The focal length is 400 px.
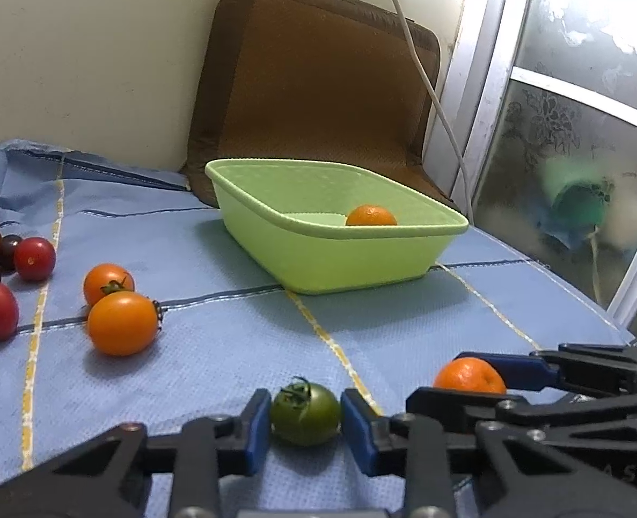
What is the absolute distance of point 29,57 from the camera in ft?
0.997

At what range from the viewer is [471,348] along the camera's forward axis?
9.53 inches

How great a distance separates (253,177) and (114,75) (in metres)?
0.213

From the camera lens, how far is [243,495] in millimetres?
124

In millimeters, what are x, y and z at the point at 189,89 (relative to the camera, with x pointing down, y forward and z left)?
(-205, 429, 150)

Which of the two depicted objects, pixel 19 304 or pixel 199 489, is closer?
pixel 199 489

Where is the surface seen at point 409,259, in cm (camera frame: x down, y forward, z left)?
(0.0, 28.1, -6.5)

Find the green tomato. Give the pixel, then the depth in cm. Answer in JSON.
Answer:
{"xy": [305, 414], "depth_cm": 13.9}

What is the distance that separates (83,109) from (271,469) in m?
0.422

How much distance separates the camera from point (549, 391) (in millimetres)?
213

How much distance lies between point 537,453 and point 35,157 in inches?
18.93

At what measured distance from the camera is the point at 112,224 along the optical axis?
12.02 inches

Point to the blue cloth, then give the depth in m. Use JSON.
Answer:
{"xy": [206, 345], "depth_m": 0.196}

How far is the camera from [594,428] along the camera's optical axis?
0.097m

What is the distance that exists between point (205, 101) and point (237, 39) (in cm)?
8.4

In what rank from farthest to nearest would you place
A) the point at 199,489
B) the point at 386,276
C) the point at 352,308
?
the point at 386,276, the point at 352,308, the point at 199,489

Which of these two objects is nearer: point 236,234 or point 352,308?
point 352,308

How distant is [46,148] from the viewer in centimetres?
35.5

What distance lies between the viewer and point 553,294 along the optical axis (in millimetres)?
364
